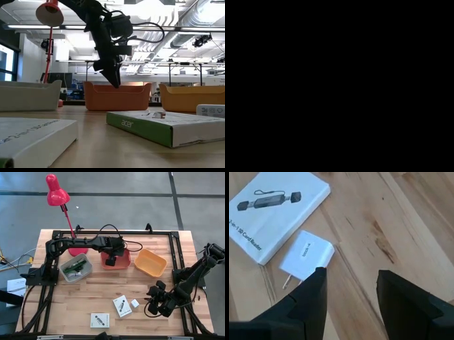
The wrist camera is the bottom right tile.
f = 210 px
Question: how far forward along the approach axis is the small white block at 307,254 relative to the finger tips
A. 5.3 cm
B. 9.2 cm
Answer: B

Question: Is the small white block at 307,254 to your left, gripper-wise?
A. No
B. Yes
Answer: B

